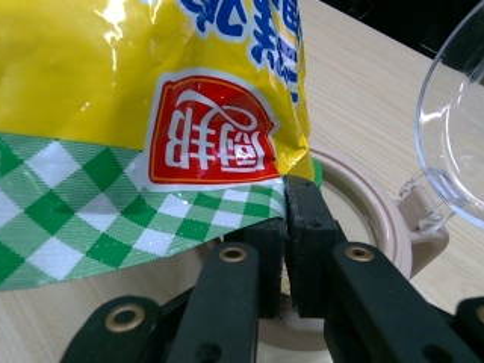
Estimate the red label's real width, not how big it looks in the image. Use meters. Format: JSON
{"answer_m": 0.03}

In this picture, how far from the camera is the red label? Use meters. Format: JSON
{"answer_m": 0.08}

